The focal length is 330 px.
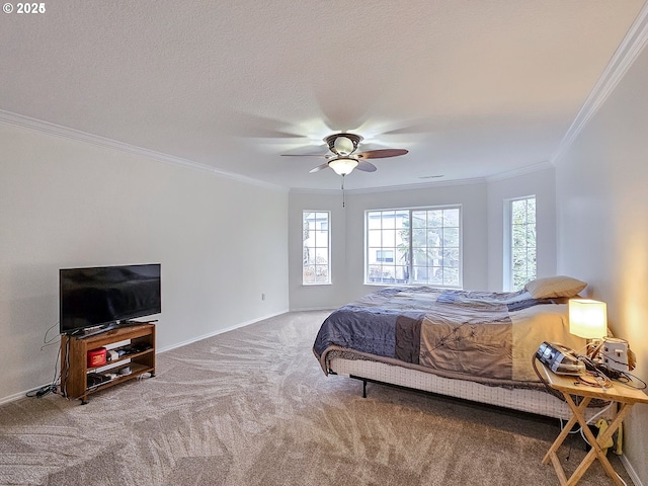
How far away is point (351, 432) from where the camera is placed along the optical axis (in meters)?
2.44

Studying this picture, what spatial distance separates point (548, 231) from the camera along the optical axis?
4.61 metres

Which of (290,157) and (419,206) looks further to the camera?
(419,206)

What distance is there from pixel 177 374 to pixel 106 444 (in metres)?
1.22

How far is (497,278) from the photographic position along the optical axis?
5.44 meters

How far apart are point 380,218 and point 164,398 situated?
496cm

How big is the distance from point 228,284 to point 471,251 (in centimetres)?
420

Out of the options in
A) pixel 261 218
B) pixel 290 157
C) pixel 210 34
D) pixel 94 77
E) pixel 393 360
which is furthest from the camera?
pixel 261 218

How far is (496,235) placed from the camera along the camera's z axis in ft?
18.0

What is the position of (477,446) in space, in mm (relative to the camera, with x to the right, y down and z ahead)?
(1066, 1410, 2277)

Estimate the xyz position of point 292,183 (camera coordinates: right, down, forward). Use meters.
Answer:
(-0.60, -1.11, 6.12)

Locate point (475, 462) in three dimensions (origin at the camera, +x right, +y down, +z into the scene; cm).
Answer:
(98, 141, 211)

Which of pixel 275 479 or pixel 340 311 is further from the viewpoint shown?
pixel 340 311

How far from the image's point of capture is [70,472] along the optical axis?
2021mm

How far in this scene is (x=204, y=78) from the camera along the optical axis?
2.21m

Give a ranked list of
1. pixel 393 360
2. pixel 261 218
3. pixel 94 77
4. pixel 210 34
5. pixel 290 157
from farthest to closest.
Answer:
pixel 261 218, pixel 290 157, pixel 393 360, pixel 94 77, pixel 210 34

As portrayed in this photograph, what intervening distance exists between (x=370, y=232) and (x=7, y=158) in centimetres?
546

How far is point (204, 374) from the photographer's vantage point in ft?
11.5

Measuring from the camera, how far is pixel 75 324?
2.92 m

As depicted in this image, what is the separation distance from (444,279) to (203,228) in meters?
4.36

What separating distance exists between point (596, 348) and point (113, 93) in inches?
147

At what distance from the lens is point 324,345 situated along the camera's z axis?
310 centimetres

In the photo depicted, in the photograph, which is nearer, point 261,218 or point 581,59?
point 581,59
